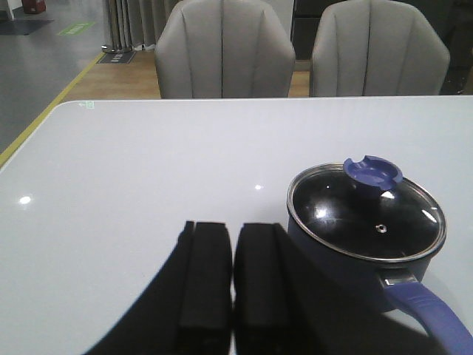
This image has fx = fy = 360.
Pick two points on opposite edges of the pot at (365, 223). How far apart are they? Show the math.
Real size ≈ 14.1 cm
Edges: (358, 296), (436, 203)
Size in the image = √((436 - 358)² + (296 - 203)²) = 121 px
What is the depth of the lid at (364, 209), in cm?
40.1
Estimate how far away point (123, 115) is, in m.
0.810
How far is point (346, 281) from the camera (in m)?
0.375
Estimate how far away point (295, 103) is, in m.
0.887
